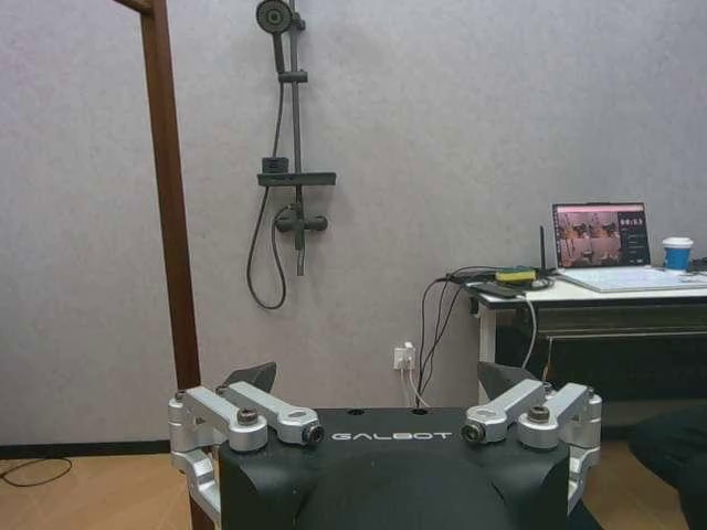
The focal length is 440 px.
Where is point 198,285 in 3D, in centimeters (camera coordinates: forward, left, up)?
(168.8, 61.0, -5.7)

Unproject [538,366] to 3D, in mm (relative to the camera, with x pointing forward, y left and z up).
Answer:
(1267, -537, -280)

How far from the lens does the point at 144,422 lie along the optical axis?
178.0 cm

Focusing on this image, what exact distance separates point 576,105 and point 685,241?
2.028ft

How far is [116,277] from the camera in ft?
5.548

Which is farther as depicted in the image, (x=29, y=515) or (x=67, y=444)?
(x=67, y=444)

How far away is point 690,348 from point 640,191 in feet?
2.123

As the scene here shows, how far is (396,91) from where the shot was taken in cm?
159.5

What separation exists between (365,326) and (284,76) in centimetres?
96.8

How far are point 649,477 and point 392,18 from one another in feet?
6.281

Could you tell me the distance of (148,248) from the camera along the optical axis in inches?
65.92

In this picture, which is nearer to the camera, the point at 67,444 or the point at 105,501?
the point at 105,501

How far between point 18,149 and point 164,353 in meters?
0.945

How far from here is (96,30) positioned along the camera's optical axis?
5.116 feet

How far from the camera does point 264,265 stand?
1687 millimetres

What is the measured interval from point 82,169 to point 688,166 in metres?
2.307

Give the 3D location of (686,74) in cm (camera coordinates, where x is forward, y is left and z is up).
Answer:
(159.2, -122.5, 72.6)

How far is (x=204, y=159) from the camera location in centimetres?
162.6

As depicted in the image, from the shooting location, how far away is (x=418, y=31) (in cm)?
156.4

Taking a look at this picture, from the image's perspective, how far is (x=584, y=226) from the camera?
4.877 feet
